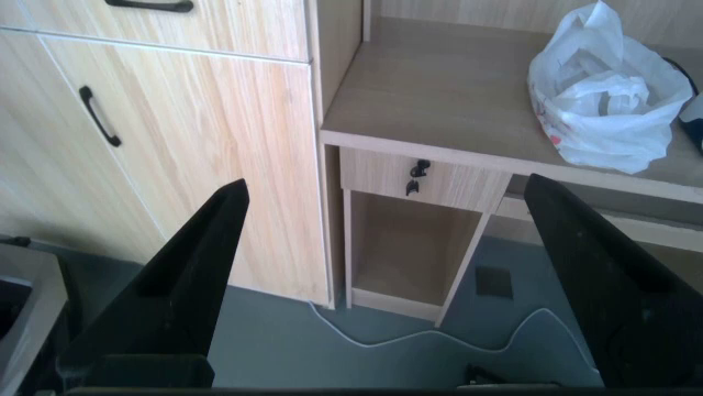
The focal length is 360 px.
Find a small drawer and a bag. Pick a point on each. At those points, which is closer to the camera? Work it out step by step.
Small drawer: pixel (457, 186), depth ~ 63.2 cm
Bag: pixel (609, 92), depth ~ 49.2 cm
Compare the depths: 49.2 < 63.2
Closer to the camera: bag
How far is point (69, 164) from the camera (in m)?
0.789
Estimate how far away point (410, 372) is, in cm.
100.3
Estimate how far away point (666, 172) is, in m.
0.544
